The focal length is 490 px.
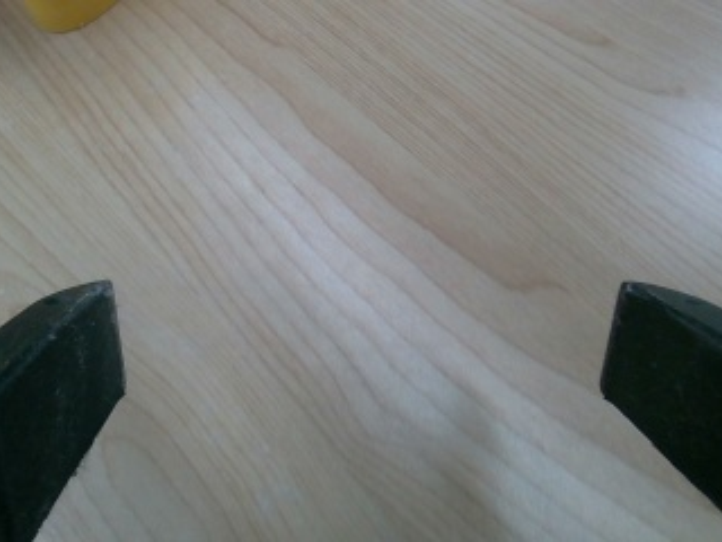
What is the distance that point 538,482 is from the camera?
134 millimetres

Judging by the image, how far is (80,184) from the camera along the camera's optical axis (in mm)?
161

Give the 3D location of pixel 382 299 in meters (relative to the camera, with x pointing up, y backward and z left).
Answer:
(-0.009, -0.151, -0.006)

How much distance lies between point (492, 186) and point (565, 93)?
51 mm

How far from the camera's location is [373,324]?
5.82 inches

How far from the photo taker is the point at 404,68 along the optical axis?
0.187 metres

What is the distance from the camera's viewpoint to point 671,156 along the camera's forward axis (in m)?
0.178

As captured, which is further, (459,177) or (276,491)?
(459,177)

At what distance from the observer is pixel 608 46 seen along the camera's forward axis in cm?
19.7

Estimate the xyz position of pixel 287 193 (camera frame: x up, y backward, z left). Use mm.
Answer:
(26, -163, 25)

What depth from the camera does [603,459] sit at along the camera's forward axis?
13.7 cm

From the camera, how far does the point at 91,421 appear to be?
7.8 cm

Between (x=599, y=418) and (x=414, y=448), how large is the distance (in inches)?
2.07

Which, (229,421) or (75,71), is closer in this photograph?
(229,421)

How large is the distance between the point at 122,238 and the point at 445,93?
0.125m

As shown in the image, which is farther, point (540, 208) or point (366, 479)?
point (540, 208)

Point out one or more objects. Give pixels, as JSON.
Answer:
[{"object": "bowl", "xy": [71, 10]}]

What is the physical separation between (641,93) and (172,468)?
0.667 ft
